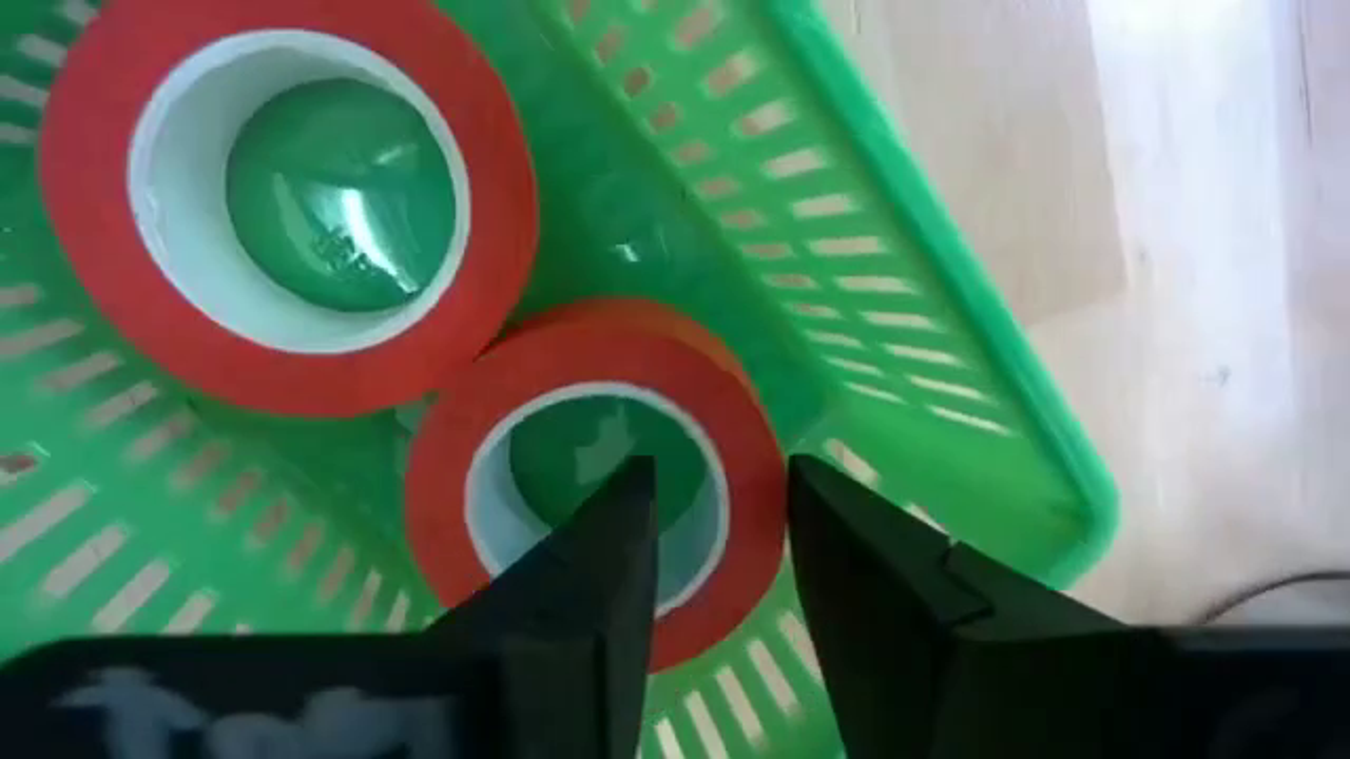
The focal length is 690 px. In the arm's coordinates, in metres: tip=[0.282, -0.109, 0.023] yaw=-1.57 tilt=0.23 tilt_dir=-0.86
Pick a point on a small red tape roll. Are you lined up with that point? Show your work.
Small red tape roll: pixel (570, 456)
Spot straight below the gripper: (738, 492)
Error right in the picture ≈ -0.026 m
Error up in the picture ≈ -0.002 m
Picture right, in the arm's axes = (cos(yaw), sin(yaw)) = (cos(-1.57), sin(-1.57)) = (0.001, -1.000)
Picture up, in the arm's axes = (-sin(yaw), cos(yaw)) = (1.000, 0.001)
Move = error right × picture right + error up × picture up = -0.026 × (0.001, -1.000) + (-0.002) × (1.000, 0.001) = (-0.002, 0.026) m
Target = tip + move = (0.282, -0.109) + (-0.002, 0.026) = (0.280, -0.083) m
Distance to move = √((-0.002)² + 0.026²) = 0.026 m
Lined up (within 0.02 m)? 0.026 ≥ 0.02, so no
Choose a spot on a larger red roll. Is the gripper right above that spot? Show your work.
Larger red roll: pixel (285, 201)
Spot straight below the gripper: (738, 492)
Error right in the picture ≈ -0.072 m
Error up in the picture ≈ 0.046 m
Picture right, in the arm's axes = (cos(yaw), sin(yaw)) = (cos(-1.57), sin(-1.57)) = (0.001, -1.000)
Picture up, in the arm's axes = (-sin(yaw), cos(yaw)) = (1.000, 0.001)
Move = error right × picture right + error up × picture up = -0.072 × (0.001, -1.000) + 0.046 × (1.000, 0.001) = (0.046, 0.072) m
Target = tip + move = (0.282, -0.109) + (0.046, 0.072) = (0.328, -0.037) m
Distance to move = √(0.046² + 0.072²) = 0.085 m
Lined up (within 0.02 m)? 0.085 ≥ 0.02, so no
